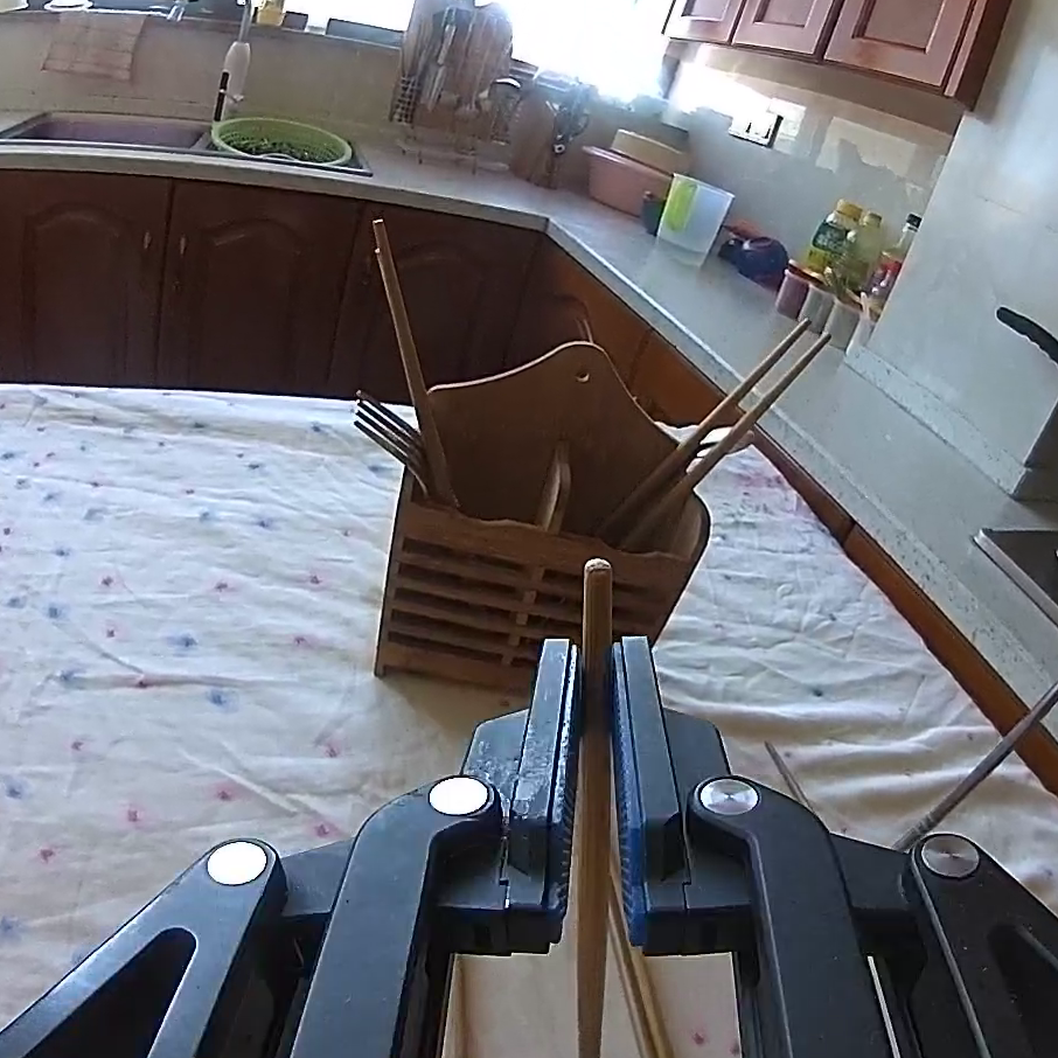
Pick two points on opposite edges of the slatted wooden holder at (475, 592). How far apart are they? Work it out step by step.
True span ~ 17.3 cm
Edge pixels: (533, 672), (571, 344)
Apparent span = sqrt((571 - 533)**2 + (672 - 344)**2) = 330 px
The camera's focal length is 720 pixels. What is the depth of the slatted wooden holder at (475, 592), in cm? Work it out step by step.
Depth = focal length * true span / apparent span = 720 * 17.3 / 330 = 37.7 cm
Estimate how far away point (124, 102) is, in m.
1.263
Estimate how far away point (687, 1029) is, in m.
0.241
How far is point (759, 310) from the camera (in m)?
1.201
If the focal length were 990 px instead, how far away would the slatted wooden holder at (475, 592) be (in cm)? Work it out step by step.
Depth = focal length * true span / apparent span = 990 * 17.3 / 330 = 51.9 cm
